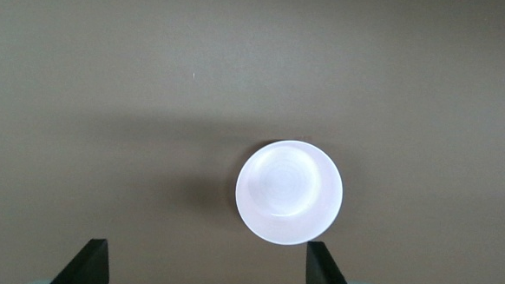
Taken left-right from the claw, the white bowl at (290,188) is located 3.3 in right.
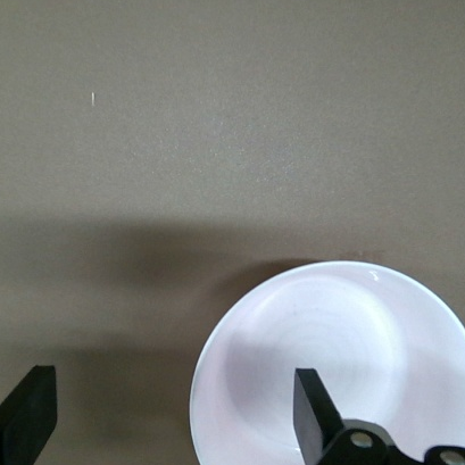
Taken left-right from the claw, the white bowl at (393,356) is located 4.1 in right.
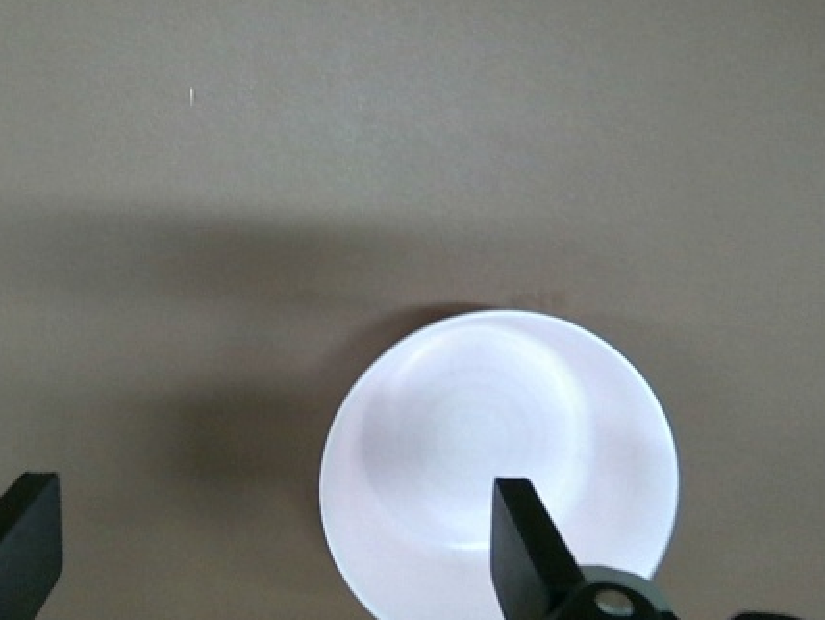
Taken left-right from the claw, the white bowl at (487,395) is located 2.8 in right.
